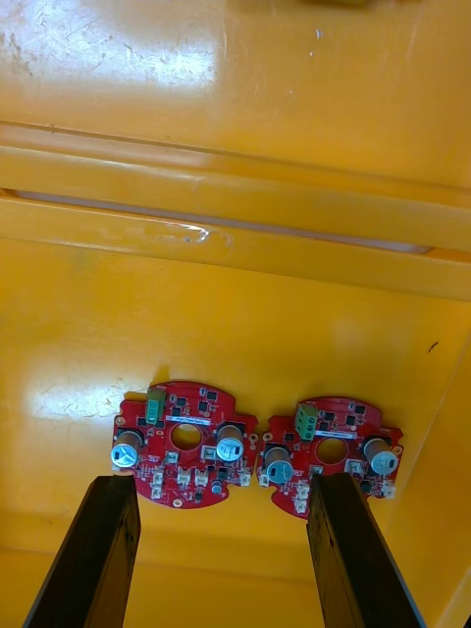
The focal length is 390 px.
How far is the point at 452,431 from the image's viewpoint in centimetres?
22.4

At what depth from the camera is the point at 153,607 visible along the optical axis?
0.933ft

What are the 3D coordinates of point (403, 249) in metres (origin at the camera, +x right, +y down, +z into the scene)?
(0.064, -0.020, 0.138)

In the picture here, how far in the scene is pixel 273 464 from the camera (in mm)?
227

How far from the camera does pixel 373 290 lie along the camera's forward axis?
0.689 ft

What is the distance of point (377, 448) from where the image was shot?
23.2 centimetres

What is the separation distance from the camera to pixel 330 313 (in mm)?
216

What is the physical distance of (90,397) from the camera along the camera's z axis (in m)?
0.243

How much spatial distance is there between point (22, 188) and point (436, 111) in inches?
7.12

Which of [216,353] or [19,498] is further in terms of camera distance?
[19,498]

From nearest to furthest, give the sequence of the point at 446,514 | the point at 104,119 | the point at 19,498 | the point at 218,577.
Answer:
the point at 104,119, the point at 446,514, the point at 19,498, the point at 218,577

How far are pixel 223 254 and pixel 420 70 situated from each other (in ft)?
0.421

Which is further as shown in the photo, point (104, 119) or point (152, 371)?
point (152, 371)

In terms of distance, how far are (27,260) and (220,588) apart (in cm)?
28.1

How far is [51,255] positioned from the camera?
0.681 ft

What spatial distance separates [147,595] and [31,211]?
29.8 centimetres

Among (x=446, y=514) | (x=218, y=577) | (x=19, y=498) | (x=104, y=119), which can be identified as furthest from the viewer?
(x=218, y=577)

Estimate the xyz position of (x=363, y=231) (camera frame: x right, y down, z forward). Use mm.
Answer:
(48, -26, 135)

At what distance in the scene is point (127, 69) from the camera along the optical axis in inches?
6.86

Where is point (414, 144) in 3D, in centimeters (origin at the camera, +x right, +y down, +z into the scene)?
(9.0, -7.6, 18.3)

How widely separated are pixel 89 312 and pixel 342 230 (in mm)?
149

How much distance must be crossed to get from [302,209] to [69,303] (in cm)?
14.7

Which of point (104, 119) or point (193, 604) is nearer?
point (104, 119)
